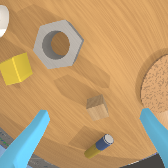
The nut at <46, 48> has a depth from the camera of three inches.
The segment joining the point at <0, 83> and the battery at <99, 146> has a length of seven inches.
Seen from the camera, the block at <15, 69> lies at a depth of three inches.
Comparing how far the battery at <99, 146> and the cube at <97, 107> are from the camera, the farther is the battery.
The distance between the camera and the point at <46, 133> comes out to six inches.
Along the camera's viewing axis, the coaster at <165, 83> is four inches out.
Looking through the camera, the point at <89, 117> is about five inches away.
